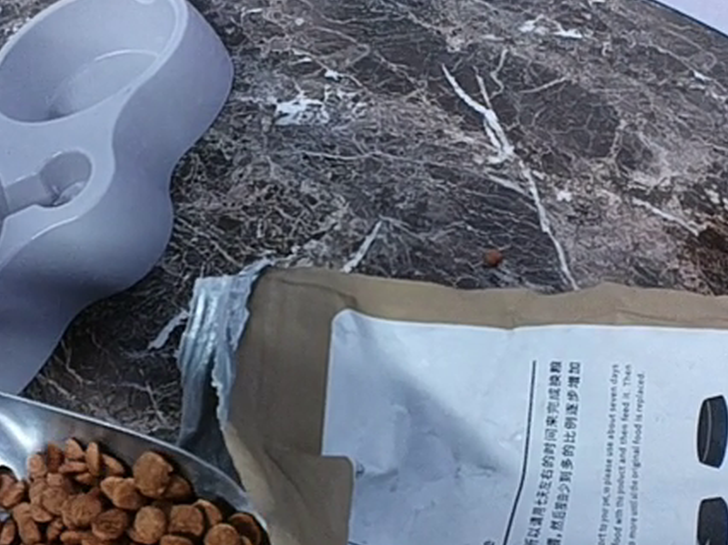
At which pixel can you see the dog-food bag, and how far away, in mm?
571,477, 137mm
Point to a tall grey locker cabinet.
I can't spot any tall grey locker cabinet.
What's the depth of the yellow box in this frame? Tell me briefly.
There isn't a yellow box in this view.
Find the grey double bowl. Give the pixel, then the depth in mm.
26,187, 258mm
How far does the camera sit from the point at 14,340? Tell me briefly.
The point at 14,340 appears at a camera distance of 246mm.
